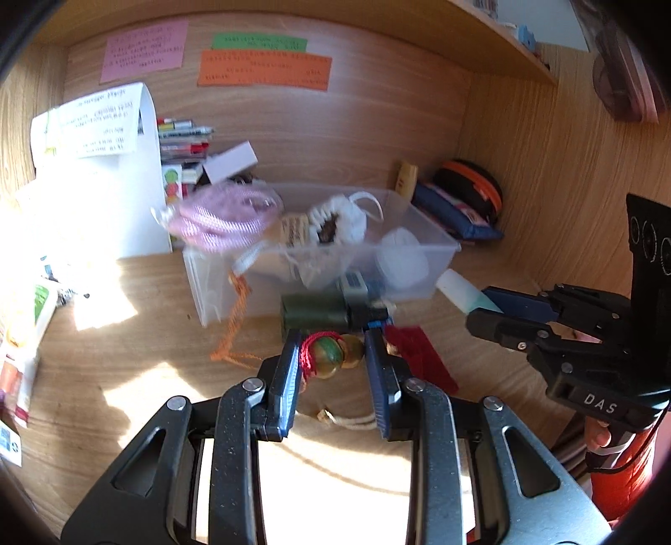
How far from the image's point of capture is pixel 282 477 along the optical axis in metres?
0.117

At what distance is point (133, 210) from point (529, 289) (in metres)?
0.578

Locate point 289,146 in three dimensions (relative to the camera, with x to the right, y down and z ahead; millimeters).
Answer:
(-75, -204, 382)

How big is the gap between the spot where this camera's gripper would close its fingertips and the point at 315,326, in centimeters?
6.5

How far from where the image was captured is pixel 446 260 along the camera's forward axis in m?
0.250

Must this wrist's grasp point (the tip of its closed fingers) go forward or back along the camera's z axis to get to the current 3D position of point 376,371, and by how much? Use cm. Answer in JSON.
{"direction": "back", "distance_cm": 4.3}

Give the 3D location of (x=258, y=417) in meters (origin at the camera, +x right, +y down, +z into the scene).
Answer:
(-0.024, 0.046, 0.068)

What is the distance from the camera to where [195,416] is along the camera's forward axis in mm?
65

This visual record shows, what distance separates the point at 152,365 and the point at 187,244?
10.3cm

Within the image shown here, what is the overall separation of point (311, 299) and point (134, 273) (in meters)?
0.224

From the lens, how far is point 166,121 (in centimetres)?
26.0

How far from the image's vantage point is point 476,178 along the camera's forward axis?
0.393 metres

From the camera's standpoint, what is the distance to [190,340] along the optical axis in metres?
0.188

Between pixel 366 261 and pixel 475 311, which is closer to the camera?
pixel 475 311

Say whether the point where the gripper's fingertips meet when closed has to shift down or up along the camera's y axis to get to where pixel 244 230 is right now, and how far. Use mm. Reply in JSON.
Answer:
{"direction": "up", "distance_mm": 62}

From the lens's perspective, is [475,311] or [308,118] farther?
[308,118]

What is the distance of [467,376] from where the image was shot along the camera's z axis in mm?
197

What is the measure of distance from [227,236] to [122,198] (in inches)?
7.71

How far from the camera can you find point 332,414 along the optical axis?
0.160m

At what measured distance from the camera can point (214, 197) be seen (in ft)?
0.634

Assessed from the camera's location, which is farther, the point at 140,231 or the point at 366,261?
the point at 140,231

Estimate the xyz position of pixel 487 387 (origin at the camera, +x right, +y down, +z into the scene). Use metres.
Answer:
(0.138, 0.106, 0.187)

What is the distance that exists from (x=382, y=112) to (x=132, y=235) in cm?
44.1

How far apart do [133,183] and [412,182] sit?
1.446ft

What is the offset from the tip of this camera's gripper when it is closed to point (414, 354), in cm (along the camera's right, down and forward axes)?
(6.2, 3.1, 5.7)

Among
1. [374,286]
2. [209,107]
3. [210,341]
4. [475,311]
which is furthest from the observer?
[209,107]

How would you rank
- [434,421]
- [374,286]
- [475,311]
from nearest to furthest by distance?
[434,421] → [475,311] → [374,286]
